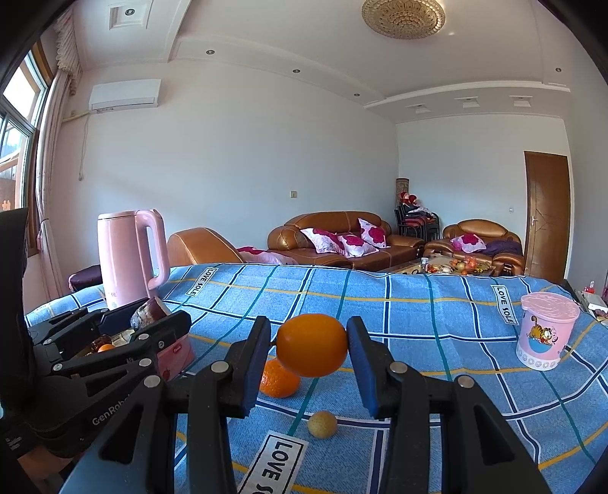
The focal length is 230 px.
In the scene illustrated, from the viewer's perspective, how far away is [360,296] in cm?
39.4

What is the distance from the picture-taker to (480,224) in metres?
2.872

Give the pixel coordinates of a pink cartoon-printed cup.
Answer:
(545, 330)

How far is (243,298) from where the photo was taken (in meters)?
0.427

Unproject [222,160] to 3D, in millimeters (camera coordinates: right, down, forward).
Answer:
(-919, -1102, 2259)

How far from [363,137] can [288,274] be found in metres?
3.835

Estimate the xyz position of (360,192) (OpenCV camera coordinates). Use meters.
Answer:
(0.874, -1.119, 3.594)

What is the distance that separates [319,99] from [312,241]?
222.3 cm

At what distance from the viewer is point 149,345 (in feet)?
0.345

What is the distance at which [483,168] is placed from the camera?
2.871 m

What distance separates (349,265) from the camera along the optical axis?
7.452 feet

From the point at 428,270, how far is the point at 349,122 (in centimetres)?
284.2

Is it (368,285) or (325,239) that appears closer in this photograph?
(368,285)

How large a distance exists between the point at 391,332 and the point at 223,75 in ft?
10.074

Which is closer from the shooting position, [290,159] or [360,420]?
[360,420]

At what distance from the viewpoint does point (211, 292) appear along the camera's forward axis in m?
0.452

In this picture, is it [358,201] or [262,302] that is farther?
[358,201]

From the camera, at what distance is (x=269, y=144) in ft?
8.393

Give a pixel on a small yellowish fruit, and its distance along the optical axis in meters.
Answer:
(322, 424), 0.158 meters
